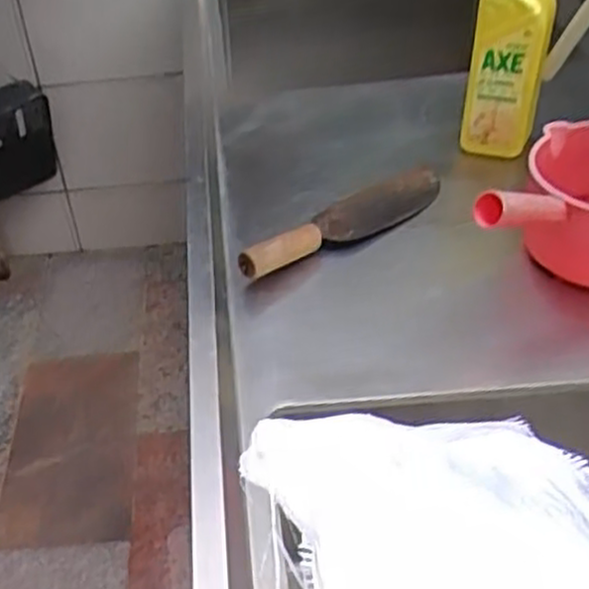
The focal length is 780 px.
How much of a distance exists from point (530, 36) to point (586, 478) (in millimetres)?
734

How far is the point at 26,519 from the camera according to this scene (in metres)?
1.586

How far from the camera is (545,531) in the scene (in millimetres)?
454

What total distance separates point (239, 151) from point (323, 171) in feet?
0.463

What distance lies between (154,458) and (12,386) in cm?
46.1

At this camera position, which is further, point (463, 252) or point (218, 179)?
point (218, 179)

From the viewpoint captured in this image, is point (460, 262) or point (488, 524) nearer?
point (488, 524)

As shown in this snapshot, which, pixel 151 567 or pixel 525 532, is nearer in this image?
pixel 525 532

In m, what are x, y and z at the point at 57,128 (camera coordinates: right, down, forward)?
(-0.644, -0.446, 2.130)

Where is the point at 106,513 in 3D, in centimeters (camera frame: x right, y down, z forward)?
(-39.6, 46.0, 157.8)

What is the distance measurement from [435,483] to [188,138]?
2.864 ft

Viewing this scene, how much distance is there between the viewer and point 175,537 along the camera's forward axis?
1.532m

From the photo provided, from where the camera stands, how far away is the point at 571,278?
0.916m

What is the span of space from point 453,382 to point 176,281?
5.250 feet

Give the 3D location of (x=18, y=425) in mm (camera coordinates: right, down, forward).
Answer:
(-668, 315, 1812)

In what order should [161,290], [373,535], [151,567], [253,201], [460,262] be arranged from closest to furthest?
[373,535]
[460,262]
[253,201]
[151,567]
[161,290]

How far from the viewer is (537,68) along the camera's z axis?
1087 mm

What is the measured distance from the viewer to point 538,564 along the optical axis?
1.449 feet

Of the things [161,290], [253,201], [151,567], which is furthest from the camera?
[161,290]

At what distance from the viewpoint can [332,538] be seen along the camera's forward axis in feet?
1.451

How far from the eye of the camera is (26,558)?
1.489 m

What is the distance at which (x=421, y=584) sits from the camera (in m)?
0.432

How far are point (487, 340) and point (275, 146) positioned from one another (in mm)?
524
